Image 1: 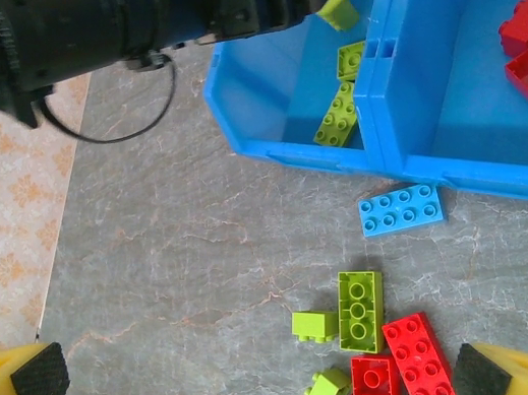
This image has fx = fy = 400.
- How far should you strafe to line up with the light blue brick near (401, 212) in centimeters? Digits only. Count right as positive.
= 11.5
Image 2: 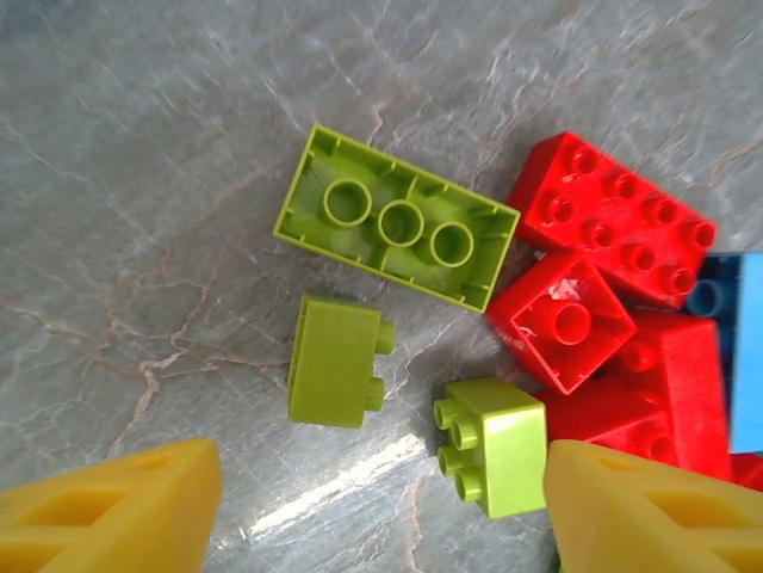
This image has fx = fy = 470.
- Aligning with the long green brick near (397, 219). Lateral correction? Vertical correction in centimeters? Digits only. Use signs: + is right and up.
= 0.4, 3.0
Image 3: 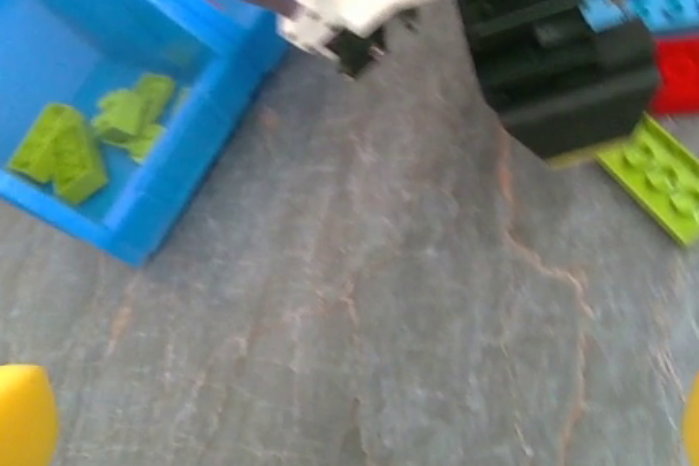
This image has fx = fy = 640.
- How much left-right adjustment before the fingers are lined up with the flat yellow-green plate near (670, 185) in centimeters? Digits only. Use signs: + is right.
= 14.1
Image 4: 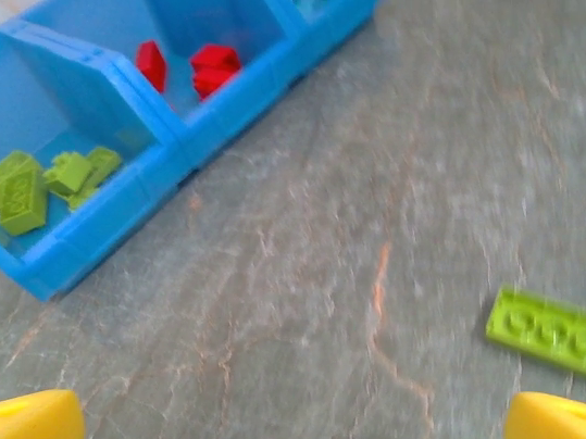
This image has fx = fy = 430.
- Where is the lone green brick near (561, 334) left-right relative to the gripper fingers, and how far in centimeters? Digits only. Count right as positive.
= 14.5
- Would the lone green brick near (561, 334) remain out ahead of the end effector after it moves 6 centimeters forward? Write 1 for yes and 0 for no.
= 1
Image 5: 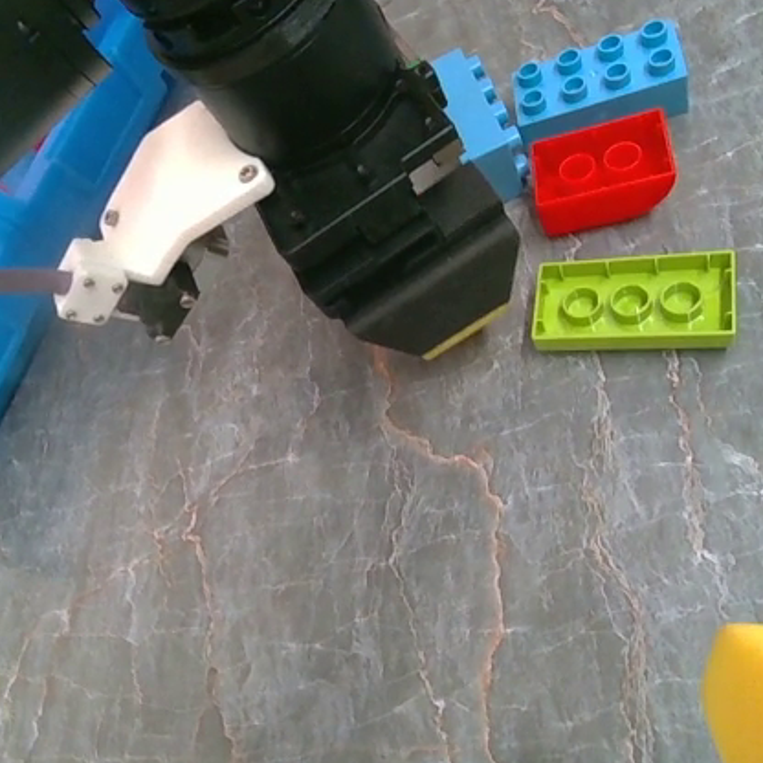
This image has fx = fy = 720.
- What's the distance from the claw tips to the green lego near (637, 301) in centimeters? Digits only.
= 19.8
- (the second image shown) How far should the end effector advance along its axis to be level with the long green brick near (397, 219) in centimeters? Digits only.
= 6.5
